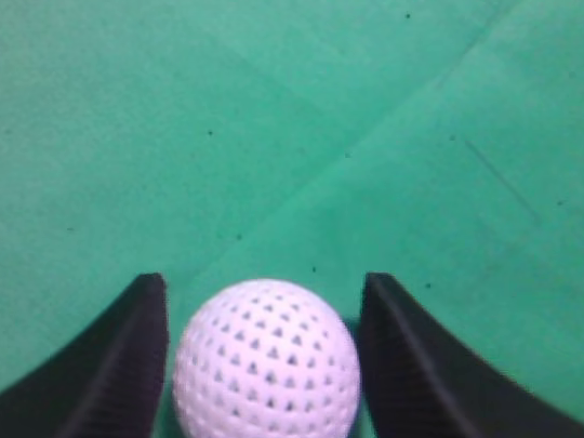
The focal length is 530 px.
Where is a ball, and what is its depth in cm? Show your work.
Location: (268, 371)
Opposite edges: (174, 365), (358, 365)
Span in pixels = 358 - 174 = 184 px
Physical span ≈ 3.6 cm
Distance = focal length × physical span / span in pixels = 530 × 3.6 / 184 = 10.4 cm
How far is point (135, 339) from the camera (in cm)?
9.2
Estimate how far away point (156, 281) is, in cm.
10.9
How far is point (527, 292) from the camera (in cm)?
14.1
